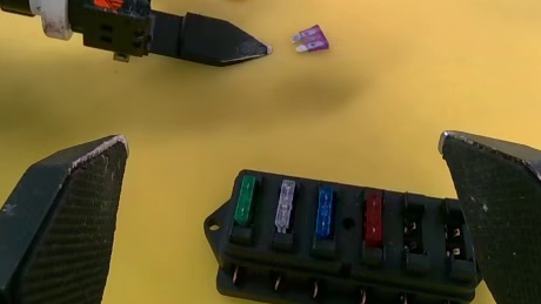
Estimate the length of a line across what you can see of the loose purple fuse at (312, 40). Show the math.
Physical size ≈ 2.0 cm
Endpoints: (295, 47), (325, 35)
Size in the image = √((325 − 295)² + (47 − 35)²) = 32 px
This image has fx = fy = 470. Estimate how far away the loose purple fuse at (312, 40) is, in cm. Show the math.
Distance from the camera = focal length × physical size / size in the image = 470 × 2.0 / 32 = 29.4 cm
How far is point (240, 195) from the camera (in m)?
0.182
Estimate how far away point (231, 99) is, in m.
0.245
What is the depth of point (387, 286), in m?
0.165
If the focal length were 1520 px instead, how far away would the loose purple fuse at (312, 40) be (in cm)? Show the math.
Distance from the camera = focal length × physical size / size in the image = 1520 × 2.0 / 32 = 95.0 cm
